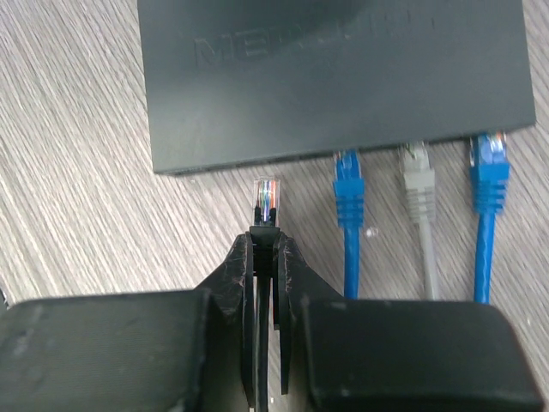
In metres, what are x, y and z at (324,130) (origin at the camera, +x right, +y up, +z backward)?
(0.020, 0.031, -0.138)

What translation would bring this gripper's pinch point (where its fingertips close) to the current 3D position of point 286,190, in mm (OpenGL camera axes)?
(8, 25, -15)

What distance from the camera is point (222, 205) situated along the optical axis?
0.552ft

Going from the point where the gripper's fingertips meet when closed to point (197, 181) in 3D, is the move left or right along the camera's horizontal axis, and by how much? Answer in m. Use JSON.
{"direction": "left", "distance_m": 0.037}

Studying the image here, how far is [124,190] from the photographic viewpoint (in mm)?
174

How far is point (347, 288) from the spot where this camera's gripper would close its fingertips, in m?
0.040

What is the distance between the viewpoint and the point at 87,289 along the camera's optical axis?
6.94 inches

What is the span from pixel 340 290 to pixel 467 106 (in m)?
0.096

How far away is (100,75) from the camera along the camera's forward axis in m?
0.176

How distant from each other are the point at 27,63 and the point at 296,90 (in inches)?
6.01

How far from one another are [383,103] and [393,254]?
0.070 metres

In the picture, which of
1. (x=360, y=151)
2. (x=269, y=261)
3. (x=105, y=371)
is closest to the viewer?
(x=105, y=371)

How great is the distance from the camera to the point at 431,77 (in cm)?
13.4

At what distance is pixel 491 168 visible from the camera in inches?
5.48

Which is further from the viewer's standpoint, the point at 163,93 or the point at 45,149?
the point at 45,149

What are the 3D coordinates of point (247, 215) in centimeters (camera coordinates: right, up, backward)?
(-1.4, -0.5, -16.7)

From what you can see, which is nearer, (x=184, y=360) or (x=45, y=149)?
(x=184, y=360)

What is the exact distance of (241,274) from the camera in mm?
97

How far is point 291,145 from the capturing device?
14.0cm

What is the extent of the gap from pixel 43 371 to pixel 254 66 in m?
0.134

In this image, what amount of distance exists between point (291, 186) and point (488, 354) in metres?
0.136

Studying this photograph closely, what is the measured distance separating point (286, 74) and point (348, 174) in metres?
0.050

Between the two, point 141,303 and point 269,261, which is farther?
point 269,261

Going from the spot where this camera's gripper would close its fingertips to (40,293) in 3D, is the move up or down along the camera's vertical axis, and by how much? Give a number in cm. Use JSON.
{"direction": "down", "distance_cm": 3.0}

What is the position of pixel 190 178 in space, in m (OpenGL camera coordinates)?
(-0.043, 0.014, -0.170)

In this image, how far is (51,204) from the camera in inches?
7.04

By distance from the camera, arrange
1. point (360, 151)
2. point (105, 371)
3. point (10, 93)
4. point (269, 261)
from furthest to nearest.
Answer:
1. point (10, 93)
2. point (360, 151)
3. point (269, 261)
4. point (105, 371)
